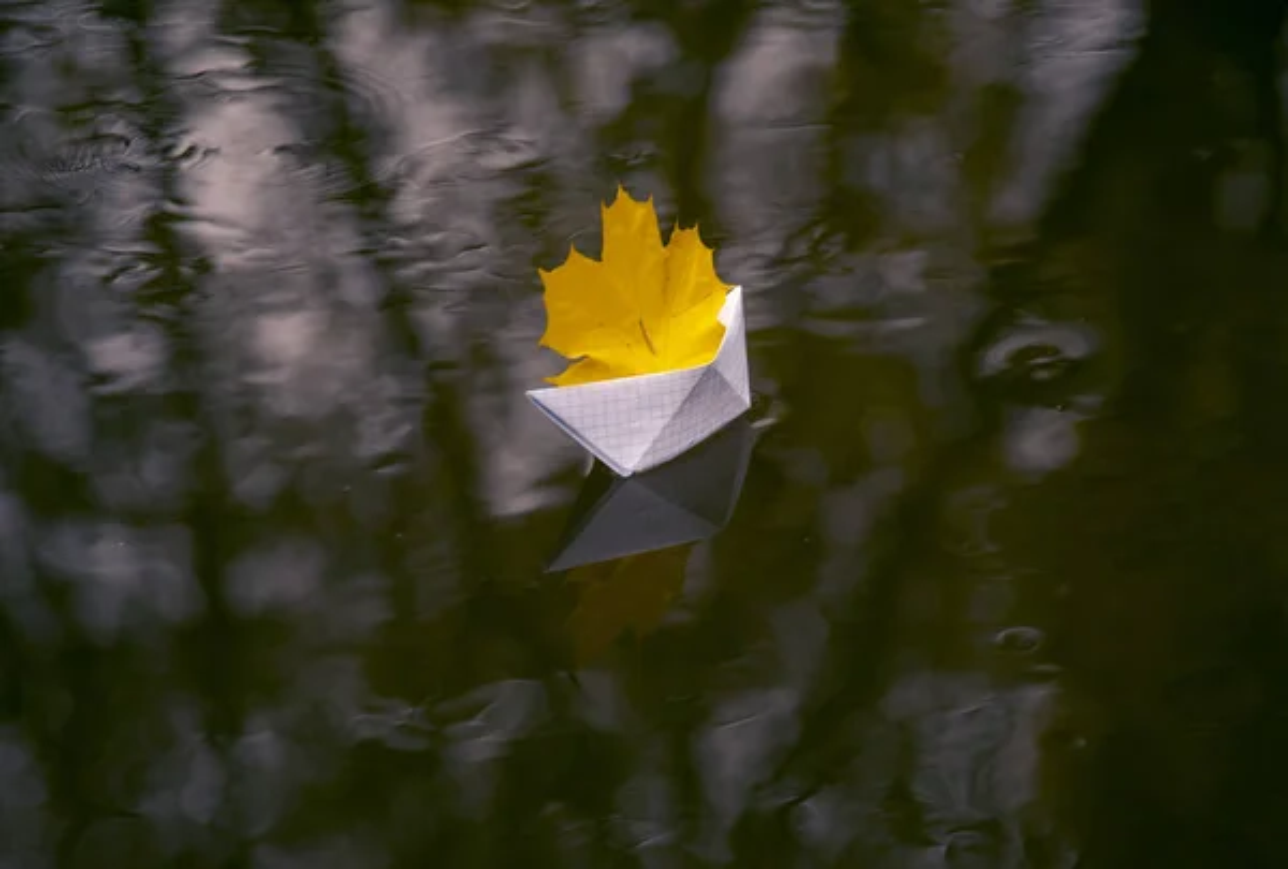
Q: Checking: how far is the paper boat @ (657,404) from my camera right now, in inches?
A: 58.3 inches
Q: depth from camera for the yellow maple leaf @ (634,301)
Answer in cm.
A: 152.5 centimeters
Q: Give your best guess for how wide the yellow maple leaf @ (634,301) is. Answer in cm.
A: 13.5 centimeters
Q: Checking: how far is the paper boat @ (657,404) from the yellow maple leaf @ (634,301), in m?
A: 0.083 meters
